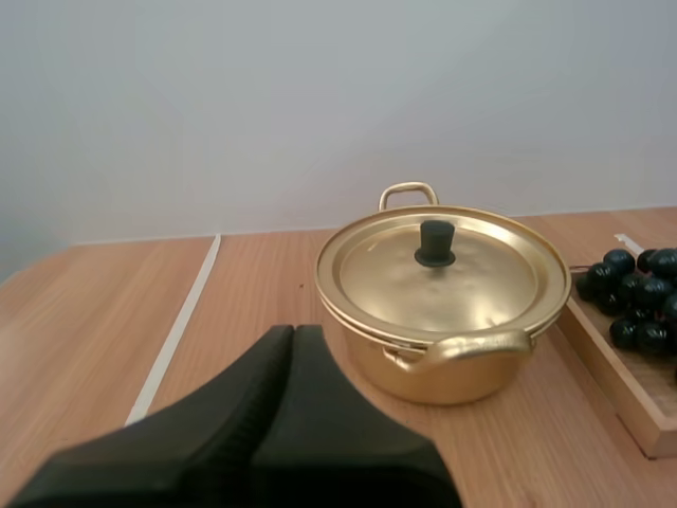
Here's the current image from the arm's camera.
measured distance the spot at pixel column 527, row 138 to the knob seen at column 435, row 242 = 10.2 inches
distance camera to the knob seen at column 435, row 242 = 10.9 inches
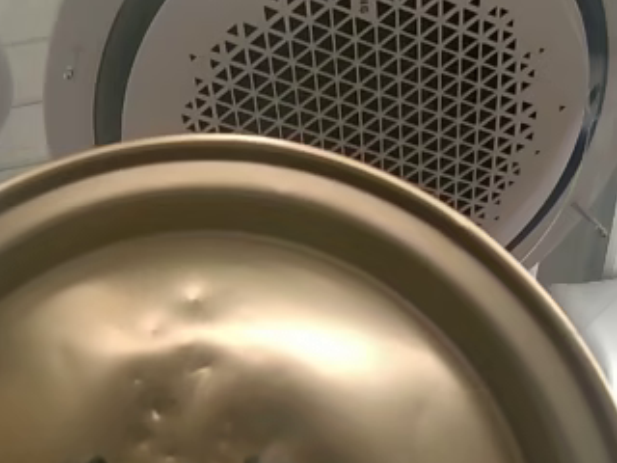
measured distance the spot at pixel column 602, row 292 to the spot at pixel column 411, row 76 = 45.0 inches
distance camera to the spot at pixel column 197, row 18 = 41.0 inches
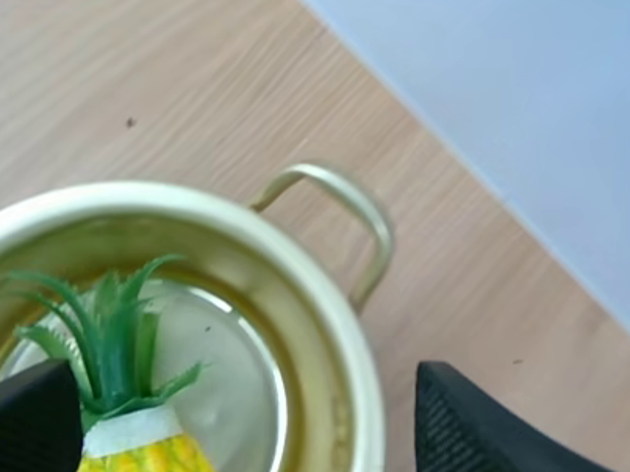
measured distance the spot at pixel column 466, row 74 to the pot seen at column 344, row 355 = 6.8 inches
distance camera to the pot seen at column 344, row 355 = 8.0 inches
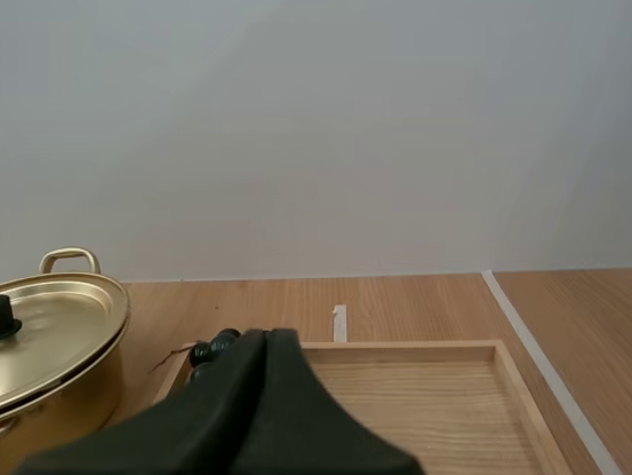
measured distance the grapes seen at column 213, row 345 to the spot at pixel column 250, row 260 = 8.9 inches
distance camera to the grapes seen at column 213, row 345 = 11.6 inches
